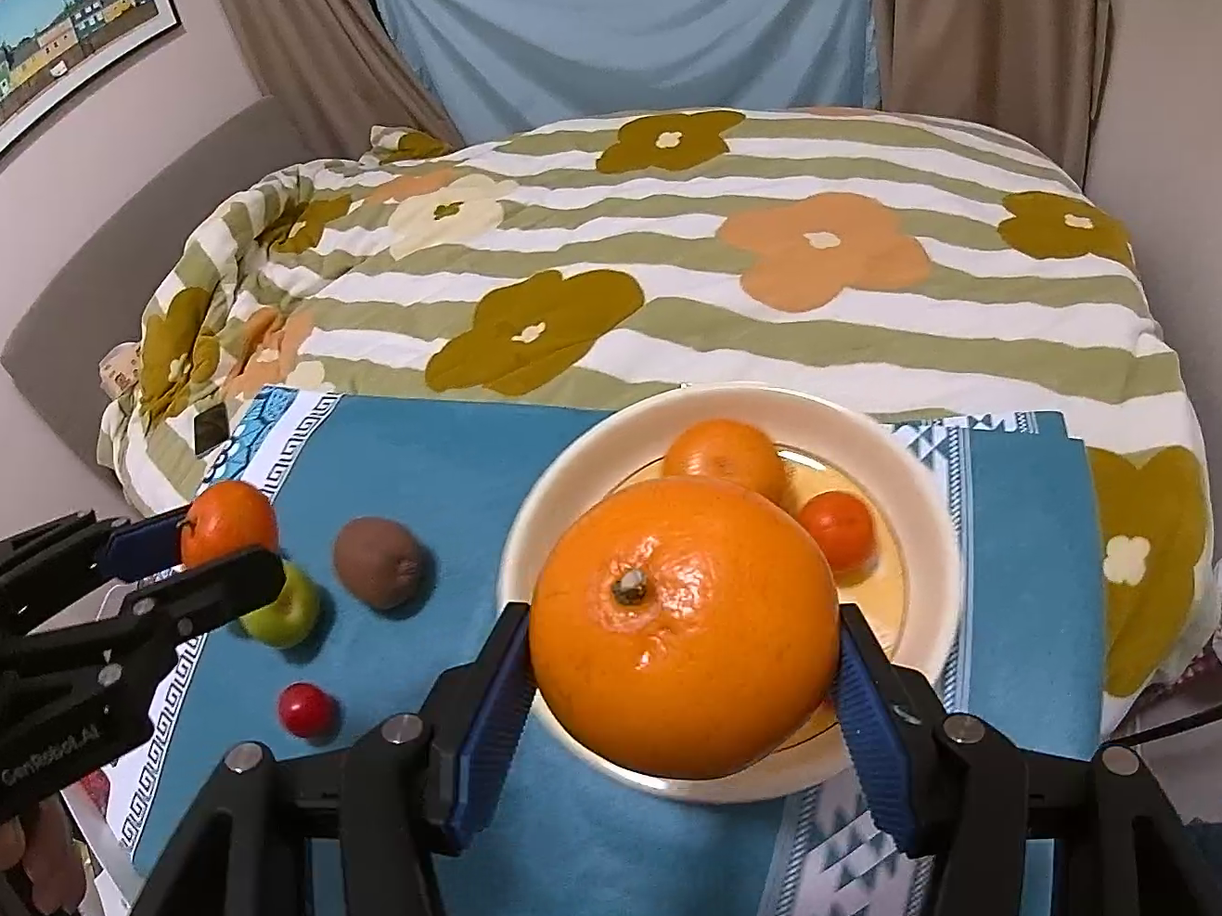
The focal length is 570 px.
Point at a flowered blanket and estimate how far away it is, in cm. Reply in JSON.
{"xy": [901, 267], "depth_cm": 66.5}
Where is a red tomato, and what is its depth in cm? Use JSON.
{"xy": [834, 519], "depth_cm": 23.7}
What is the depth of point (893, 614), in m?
0.235
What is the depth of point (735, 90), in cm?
121.6
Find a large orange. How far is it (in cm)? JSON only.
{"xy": [685, 607], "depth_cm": 8.7}
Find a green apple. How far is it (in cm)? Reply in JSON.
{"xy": [283, 624], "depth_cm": 25.5}
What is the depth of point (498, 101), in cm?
131.3
